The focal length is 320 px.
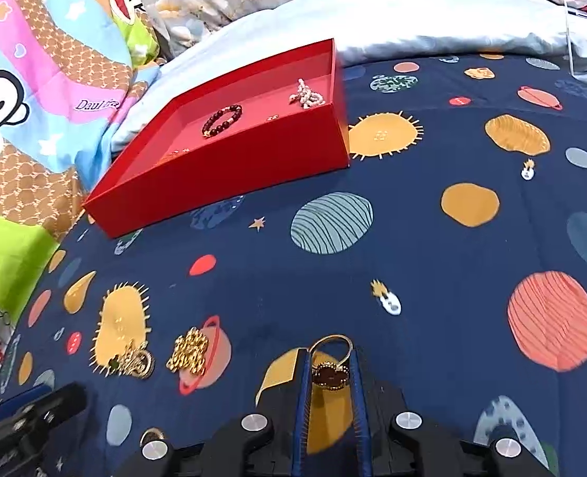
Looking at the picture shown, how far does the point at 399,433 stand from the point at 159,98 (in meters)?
0.609

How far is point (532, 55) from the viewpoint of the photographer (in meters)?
0.300

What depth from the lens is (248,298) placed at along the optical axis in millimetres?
173

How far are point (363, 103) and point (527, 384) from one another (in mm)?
272

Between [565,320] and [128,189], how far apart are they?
0.299 meters

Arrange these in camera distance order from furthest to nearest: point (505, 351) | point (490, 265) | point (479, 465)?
point (490, 265)
point (505, 351)
point (479, 465)

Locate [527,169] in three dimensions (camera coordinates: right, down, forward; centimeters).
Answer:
(14.5, -4.9, 16.3)

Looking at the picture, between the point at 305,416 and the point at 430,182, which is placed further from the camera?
the point at 430,182

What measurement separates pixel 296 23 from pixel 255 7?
1.625 feet

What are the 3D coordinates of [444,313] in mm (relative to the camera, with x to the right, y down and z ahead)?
(65, 31, 126)

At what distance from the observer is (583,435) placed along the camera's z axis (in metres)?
0.065

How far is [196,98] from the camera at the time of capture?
0.421 m

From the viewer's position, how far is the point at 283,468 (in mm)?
61

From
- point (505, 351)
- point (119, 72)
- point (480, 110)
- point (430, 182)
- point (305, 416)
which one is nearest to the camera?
point (305, 416)

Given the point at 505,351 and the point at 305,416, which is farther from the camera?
the point at 505,351

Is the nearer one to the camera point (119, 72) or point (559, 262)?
point (559, 262)

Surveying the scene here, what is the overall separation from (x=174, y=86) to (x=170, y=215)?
0.394m

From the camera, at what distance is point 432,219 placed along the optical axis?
0.163 m

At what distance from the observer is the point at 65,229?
1.326ft

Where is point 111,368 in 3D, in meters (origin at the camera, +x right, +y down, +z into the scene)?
(-0.122, 0.079, 0.177)

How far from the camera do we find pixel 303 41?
1.468 feet

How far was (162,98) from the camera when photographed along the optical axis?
1.663 ft
